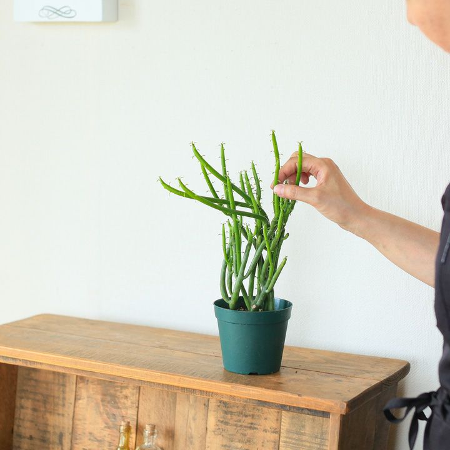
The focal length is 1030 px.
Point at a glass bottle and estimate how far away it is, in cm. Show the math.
Position in the image: (124, 436)
Edge pixels: (123, 449), (125, 422)
Span in the image = √((125 - 123)² + (449 - 422)²) = 27 px
Real span ≈ 4.8 cm
Distance from the camera = focal length × real span / span in the image = 1030 × 4.8 / 27 = 183.1 cm
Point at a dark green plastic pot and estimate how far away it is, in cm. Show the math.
Position in the image: (252, 337)
Edge pixels: (222, 350), (290, 316)
Span in the image = √((290 - 222)² + (350 - 316)²) = 76 px
Real span ≈ 11.8 cm
Distance from the camera = focal length × real span / span in the image = 1030 × 11.8 / 76 = 159.9 cm
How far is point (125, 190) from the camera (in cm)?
196.2
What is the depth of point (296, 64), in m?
1.813
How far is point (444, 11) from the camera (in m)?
1.308
